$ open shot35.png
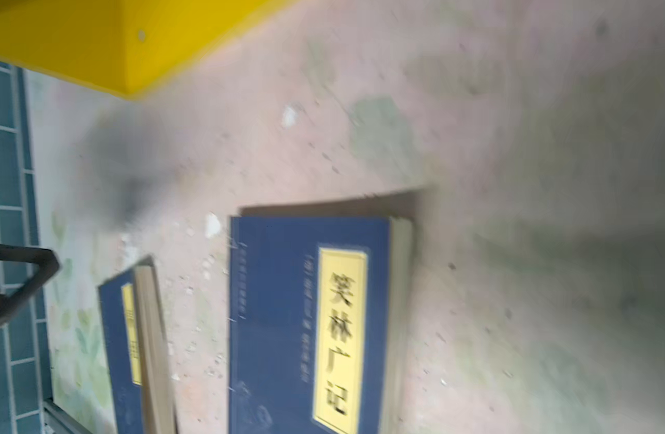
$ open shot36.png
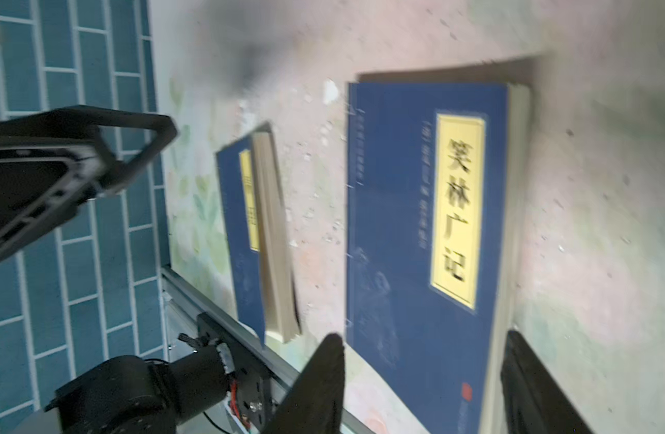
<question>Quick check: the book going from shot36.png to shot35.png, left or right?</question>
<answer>Left.</answer>
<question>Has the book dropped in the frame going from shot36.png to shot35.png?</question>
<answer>Yes.</answer>
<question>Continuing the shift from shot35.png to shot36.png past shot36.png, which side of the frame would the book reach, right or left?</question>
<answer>Right.</answer>
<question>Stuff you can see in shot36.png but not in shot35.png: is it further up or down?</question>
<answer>Down.</answer>
